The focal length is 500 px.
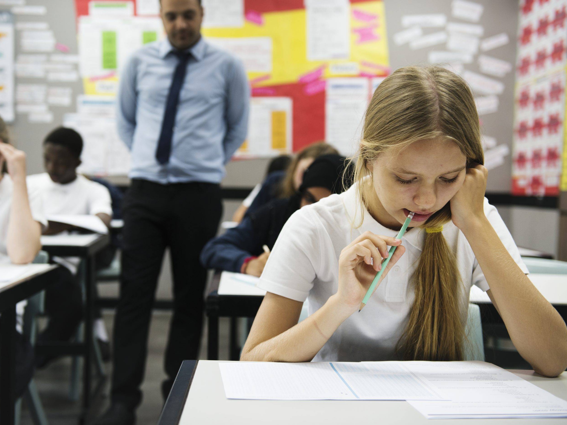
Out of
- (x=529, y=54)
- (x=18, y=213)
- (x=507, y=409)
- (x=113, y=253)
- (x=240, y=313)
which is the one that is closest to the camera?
(x=507, y=409)

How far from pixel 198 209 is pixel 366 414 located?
5.10 ft

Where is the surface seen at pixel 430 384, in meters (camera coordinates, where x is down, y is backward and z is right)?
(0.27, -0.77, 0.23)

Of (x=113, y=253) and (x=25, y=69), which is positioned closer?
(x=113, y=253)

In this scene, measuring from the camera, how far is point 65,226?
89.6 inches

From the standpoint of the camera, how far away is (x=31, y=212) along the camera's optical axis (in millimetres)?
1717

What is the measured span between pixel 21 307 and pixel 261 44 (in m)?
2.73

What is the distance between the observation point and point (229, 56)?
2.26 m

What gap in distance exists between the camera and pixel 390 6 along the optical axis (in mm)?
3672

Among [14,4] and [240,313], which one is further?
[14,4]

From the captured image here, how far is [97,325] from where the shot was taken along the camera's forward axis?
9.59ft

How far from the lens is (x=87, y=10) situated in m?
3.69

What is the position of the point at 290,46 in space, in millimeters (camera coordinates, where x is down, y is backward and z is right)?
(-1253, -3729, 53)

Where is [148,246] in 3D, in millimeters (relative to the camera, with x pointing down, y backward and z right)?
(140, -2054, -562)

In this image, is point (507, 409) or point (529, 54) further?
point (529, 54)

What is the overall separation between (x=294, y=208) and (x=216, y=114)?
0.70 metres

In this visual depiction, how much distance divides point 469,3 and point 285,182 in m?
2.36

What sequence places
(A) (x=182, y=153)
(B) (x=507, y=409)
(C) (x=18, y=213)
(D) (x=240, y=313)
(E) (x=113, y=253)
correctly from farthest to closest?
1. (E) (x=113, y=253)
2. (A) (x=182, y=153)
3. (C) (x=18, y=213)
4. (D) (x=240, y=313)
5. (B) (x=507, y=409)

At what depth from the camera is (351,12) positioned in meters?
3.68

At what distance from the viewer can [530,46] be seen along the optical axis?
3462mm

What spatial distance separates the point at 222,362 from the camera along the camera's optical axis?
0.85 m

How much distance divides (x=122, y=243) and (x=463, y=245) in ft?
4.92

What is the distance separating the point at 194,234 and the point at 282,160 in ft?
4.57
